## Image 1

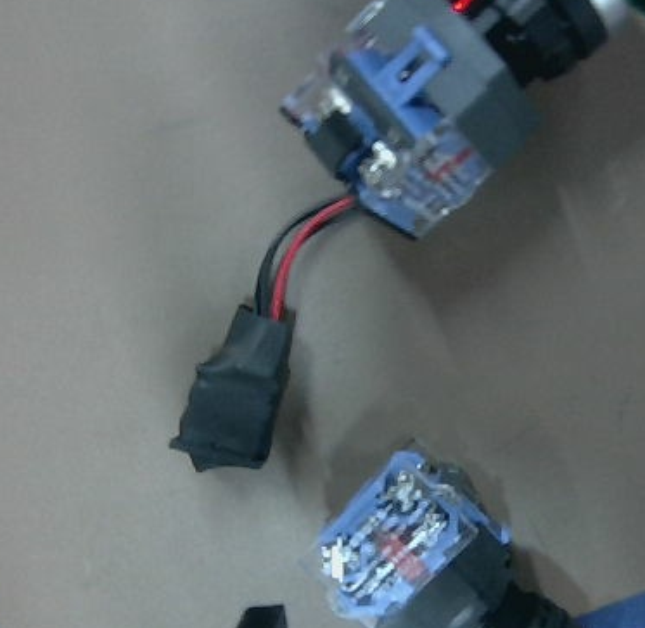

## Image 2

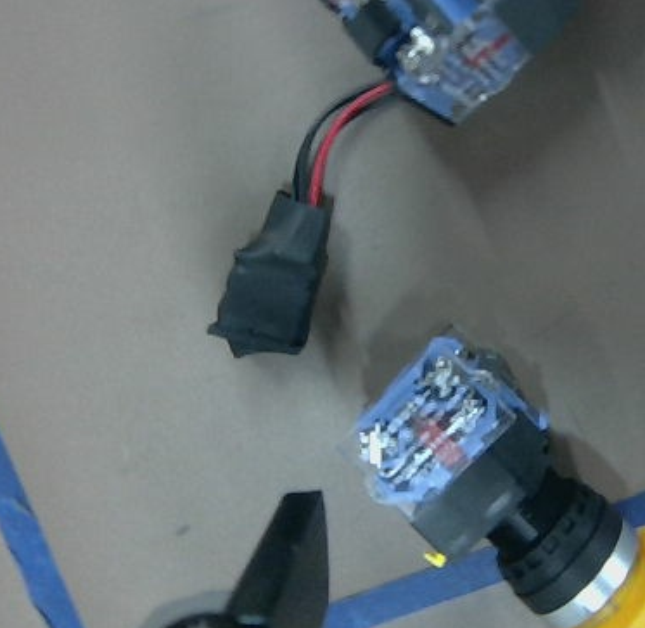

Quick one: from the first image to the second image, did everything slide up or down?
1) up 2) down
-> 1
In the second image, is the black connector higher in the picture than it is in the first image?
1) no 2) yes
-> 2
